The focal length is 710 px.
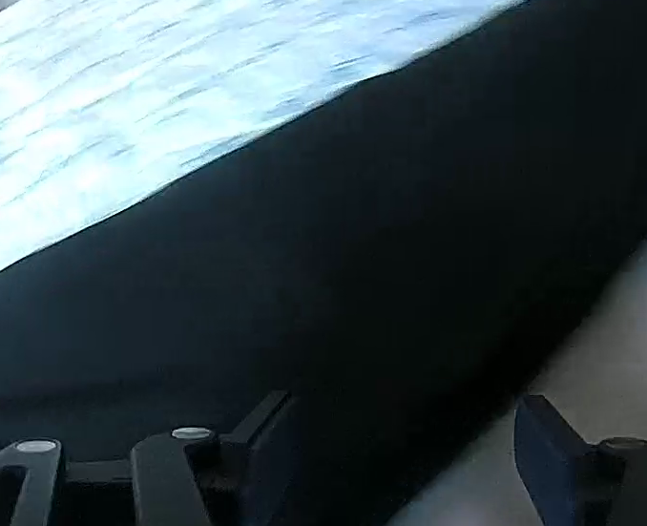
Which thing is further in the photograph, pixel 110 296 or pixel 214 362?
pixel 110 296

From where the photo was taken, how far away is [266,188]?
0.882 ft

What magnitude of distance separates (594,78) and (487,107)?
53 millimetres

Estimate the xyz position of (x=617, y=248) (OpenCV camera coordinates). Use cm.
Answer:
(9.7, -0.4, 22.1)

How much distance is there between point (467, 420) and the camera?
0.188 meters

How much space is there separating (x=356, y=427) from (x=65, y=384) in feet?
0.332

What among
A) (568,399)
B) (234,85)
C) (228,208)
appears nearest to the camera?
(568,399)

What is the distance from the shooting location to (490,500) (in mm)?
174

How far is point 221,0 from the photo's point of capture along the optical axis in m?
0.516

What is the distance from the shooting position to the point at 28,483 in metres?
0.088

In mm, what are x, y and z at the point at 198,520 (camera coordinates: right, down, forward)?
(-16, 31, 81)

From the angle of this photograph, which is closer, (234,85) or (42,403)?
(42,403)

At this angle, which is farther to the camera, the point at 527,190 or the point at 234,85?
the point at 234,85

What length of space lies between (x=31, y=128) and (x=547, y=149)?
1.087 ft

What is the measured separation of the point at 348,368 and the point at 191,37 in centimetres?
34.5

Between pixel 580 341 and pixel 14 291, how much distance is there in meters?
0.214

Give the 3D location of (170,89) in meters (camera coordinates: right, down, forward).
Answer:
(-0.094, -0.103, 0.415)

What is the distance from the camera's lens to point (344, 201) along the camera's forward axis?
0.822ft

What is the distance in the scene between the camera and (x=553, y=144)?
25.4 cm

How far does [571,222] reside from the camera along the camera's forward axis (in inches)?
8.89

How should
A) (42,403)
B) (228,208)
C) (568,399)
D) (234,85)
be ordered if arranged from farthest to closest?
(234,85)
(228,208)
(42,403)
(568,399)

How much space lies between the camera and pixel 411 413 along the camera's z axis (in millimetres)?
189

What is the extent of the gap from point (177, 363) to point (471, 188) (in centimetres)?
11.6
